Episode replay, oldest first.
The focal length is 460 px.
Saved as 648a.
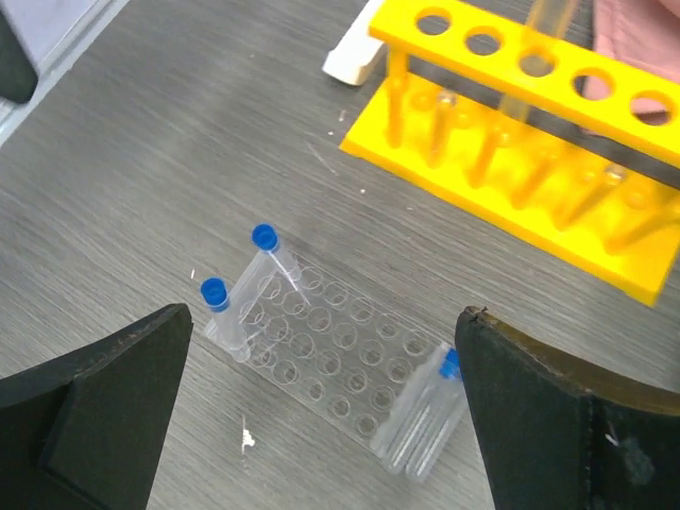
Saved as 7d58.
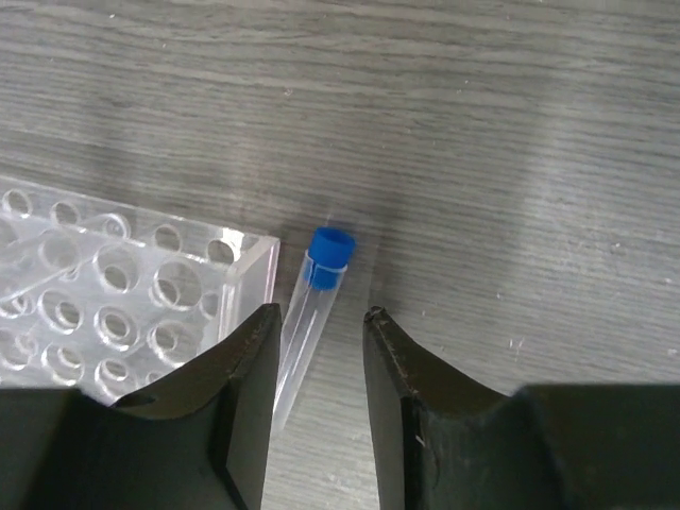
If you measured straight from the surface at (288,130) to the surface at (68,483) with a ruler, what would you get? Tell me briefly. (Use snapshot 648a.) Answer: About 31.5 centimetres, straight-line.
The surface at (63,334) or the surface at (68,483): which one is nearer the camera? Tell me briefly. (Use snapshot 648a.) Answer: The closer one is the surface at (68,483).
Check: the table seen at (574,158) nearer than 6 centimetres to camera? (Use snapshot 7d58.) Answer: no
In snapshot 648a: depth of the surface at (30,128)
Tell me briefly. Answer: I'd say 38.7 centimetres.
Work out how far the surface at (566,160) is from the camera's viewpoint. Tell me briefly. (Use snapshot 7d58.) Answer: About 12.8 centimetres from the camera.
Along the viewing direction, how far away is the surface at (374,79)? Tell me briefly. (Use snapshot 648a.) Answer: 36.8 centimetres from the camera.
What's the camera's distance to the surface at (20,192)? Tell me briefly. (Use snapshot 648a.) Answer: Its depth is about 36.7 centimetres.
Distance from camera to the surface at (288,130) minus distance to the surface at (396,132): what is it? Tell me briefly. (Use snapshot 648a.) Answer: The surface at (288,130) is 4.7 centimetres farther back.
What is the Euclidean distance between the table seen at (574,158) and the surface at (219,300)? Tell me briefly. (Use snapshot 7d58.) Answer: Approximately 11.6 centimetres.
